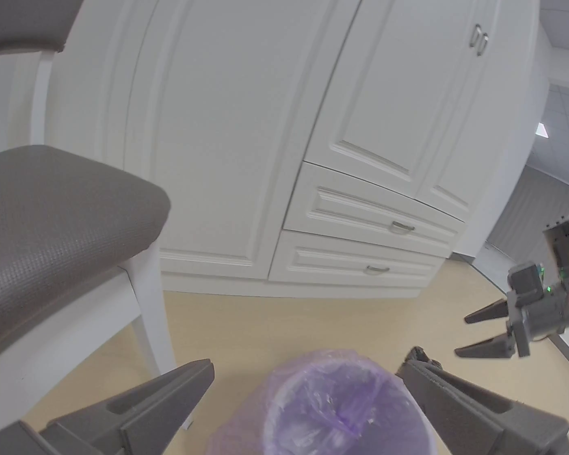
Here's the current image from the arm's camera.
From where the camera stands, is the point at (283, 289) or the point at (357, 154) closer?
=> the point at (357, 154)
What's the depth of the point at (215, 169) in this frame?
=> ~46.4 centimetres
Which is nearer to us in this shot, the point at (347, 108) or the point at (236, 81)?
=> the point at (236, 81)
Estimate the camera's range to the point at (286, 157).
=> ~48.4 centimetres
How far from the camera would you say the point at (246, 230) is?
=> ~55.1 centimetres
